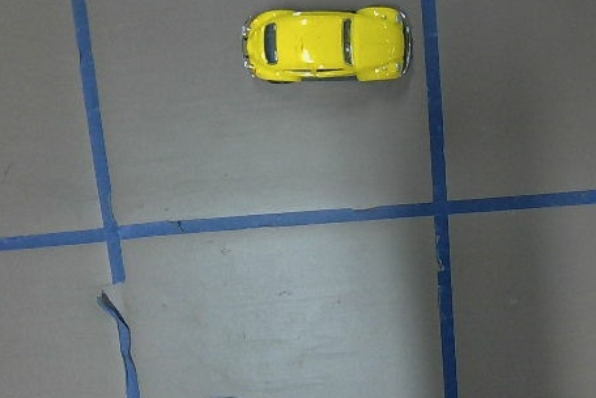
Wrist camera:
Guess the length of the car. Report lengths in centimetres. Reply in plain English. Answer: 11.3 cm or so.
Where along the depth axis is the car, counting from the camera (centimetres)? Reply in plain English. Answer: Around 39.1 cm.
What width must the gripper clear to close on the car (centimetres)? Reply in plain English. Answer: About 4.3 cm.
